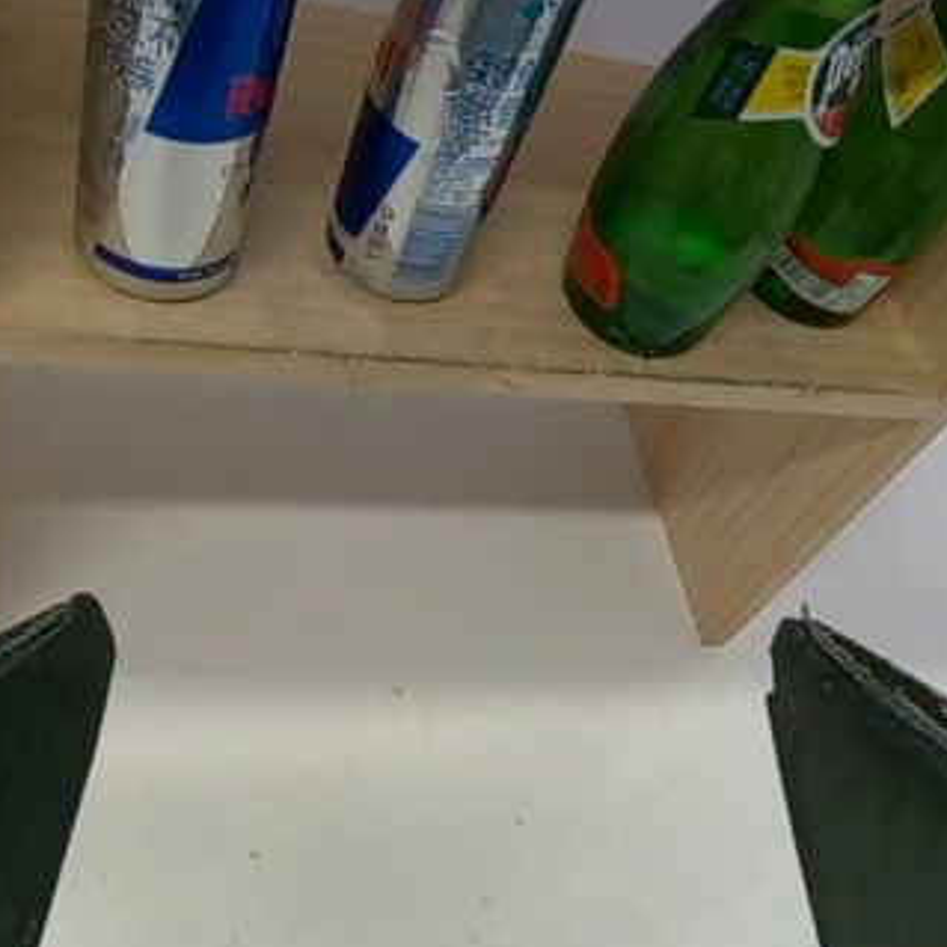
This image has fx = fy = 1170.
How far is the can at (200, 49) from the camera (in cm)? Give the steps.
Actual size ≈ 4.9 cm
Opposite edges: (91, 31), (279, 62)
Size in pixels = √((279 - 91)² + (62 - 31)²) = 191 px
Depth = focal length · actual size / size in pixels = 1170 · 4.9 / 191 = 30.0 cm
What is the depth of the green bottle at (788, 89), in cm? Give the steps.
Actual size ≈ 5.4 cm
Opposite edges: (689, 34), (842, 120)
Size in pixels = √((842 - 689)² + (120 - 34)²) = 176 px
Depth = focal length · actual size / size in pixels = 1170 · 5.4 / 176 = 35.9 cm
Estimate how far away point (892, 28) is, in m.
0.403
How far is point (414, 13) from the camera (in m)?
0.327
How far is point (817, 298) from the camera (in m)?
0.456
